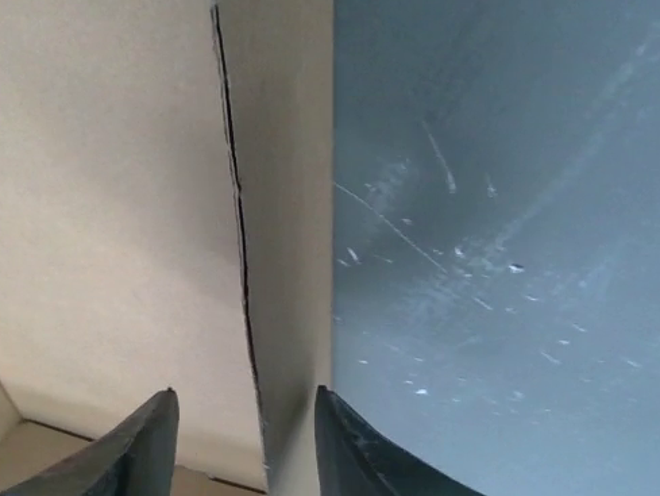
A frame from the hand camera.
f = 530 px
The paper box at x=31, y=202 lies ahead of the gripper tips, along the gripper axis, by 2.7 inches.
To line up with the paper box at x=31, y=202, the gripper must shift left.
